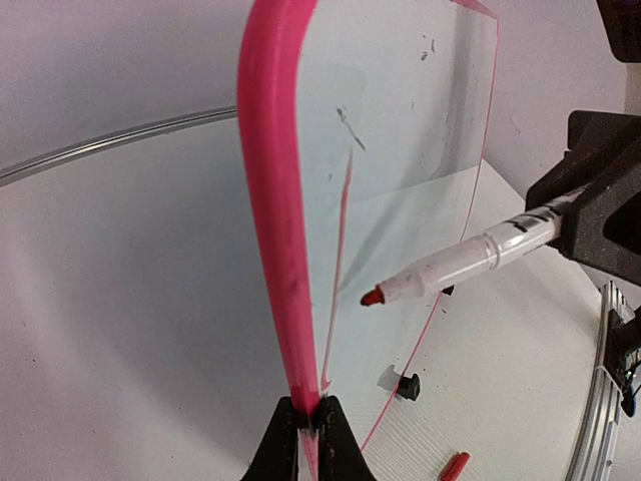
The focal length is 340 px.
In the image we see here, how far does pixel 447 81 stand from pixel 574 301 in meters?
0.66

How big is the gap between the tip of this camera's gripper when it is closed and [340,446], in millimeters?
29

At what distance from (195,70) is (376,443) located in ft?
1.65

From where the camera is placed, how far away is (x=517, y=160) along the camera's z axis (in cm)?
69.3

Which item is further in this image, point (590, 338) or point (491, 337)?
point (590, 338)

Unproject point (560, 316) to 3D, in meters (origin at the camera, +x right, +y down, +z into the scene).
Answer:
(0.437, 0.144, 0.480)

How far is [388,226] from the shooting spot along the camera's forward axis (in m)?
0.09

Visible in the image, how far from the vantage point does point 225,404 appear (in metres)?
0.25

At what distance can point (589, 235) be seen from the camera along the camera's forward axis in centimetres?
7.0

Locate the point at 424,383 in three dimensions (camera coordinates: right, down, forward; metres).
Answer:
(0.117, 0.155, 0.320)

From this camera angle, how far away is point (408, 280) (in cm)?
7.0

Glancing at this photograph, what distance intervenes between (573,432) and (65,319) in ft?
2.09

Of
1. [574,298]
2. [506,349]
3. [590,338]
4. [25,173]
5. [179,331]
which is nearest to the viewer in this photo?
[179,331]

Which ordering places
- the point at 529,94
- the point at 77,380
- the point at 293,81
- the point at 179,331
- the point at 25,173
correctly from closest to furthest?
the point at 293,81 < the point at 77,380 < the point at 179,331 < the point at 25,173 < the point at 529,94

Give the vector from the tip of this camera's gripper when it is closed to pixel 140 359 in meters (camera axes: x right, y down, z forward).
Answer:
(-0.141, 0.051, 0.151)

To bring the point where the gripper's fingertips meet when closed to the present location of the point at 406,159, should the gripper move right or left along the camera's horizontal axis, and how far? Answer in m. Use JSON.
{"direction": "right", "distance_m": 0.025}

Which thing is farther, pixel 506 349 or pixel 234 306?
pixel 506 349

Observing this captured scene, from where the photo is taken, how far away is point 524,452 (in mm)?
296

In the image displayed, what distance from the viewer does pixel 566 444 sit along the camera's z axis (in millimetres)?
318

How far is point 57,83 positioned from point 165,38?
14.7 centimetres

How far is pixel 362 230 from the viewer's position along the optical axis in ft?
0.25

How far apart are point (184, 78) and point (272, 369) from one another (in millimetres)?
394

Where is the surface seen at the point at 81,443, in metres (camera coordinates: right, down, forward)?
(-0.174, 0.158, 0.183)

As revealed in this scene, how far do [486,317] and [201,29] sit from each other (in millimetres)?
541

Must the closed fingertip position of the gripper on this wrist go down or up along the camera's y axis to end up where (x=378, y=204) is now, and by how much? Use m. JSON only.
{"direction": "up", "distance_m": 0.059}

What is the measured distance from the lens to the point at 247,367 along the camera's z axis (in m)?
0.28

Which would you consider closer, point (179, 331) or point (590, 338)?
point (179, 331)
